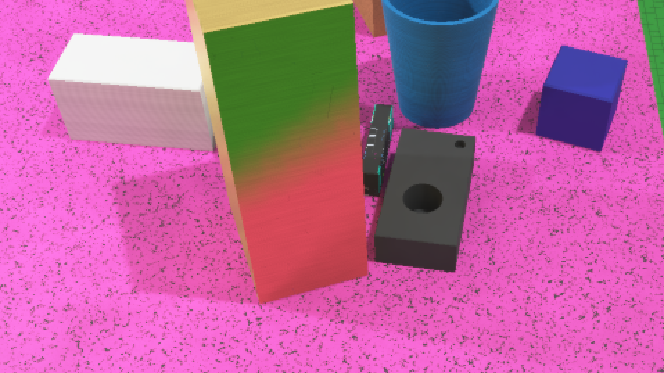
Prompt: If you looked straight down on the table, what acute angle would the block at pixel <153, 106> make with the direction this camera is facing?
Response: 77 deg

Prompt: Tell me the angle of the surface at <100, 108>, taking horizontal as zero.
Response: 90 deg

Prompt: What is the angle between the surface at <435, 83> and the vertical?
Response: 7 deg

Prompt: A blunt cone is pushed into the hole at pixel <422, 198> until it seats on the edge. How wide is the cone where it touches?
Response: 24 millimeters

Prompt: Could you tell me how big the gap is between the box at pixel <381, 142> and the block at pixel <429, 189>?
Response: 7 millimeters

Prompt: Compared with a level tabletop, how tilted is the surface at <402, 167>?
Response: 0 deg

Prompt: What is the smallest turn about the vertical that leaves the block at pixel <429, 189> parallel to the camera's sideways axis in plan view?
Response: 77 deg

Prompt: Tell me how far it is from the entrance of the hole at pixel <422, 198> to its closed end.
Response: 22 millimeters

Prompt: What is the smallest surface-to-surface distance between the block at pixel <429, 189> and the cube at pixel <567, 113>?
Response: 49 millimeters

